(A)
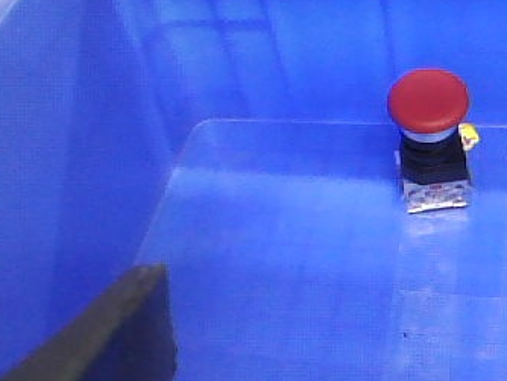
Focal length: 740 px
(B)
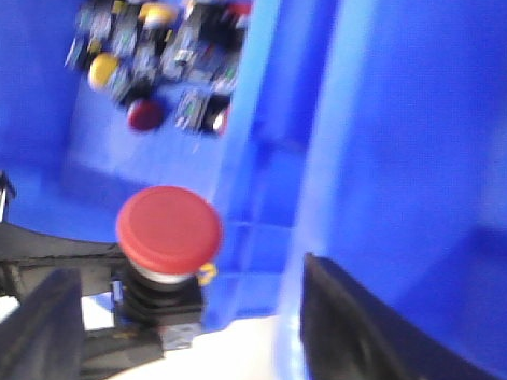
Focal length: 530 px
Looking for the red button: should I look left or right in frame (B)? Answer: left
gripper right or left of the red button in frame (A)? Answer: left
